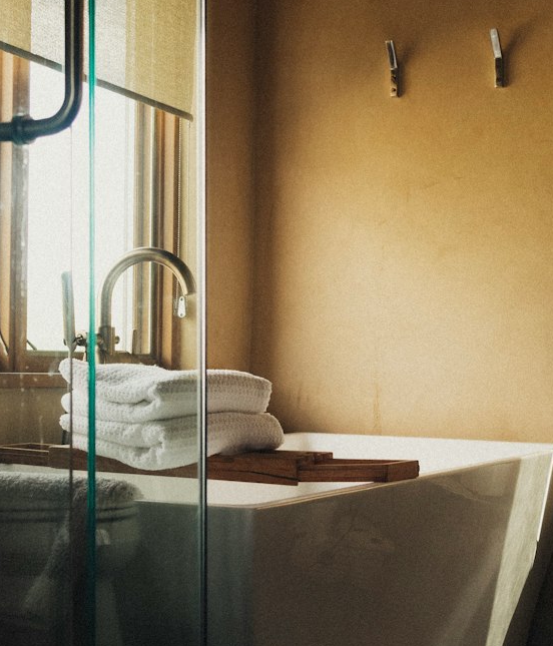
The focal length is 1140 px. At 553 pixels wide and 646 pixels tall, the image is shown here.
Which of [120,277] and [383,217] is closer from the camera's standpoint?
[120,277]

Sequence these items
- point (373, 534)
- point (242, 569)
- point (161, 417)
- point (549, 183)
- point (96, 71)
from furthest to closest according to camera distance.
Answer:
point (549, 183) > point (373, 534) > point (242, 569) > point (161, 417) > point (96, 71)

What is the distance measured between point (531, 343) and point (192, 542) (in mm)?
2025

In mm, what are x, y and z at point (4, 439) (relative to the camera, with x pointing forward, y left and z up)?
(1027, 243, -103)

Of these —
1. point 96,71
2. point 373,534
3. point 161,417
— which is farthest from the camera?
point 373,534

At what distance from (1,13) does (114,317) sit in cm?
32

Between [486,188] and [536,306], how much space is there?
0.36m

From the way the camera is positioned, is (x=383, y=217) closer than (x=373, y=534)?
No

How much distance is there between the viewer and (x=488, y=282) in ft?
10.5

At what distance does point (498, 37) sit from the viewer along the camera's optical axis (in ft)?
10.4

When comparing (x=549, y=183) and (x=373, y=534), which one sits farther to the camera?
(x=549, y=183)

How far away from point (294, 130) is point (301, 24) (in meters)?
0.33

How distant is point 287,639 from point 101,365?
66 centimetres

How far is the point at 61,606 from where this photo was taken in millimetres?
1073

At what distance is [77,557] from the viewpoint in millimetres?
1085

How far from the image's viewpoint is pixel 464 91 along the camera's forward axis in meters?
3.25

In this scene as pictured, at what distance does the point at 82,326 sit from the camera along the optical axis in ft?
3.51

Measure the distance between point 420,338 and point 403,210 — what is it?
1.23 ft

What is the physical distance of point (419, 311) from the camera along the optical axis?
10.8ft

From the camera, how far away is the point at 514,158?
3170 mm

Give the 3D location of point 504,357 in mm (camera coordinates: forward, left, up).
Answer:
(3172, -632, -94)

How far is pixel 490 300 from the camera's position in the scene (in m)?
3.19

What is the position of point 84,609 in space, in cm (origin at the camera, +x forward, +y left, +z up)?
(109, 18, -27)
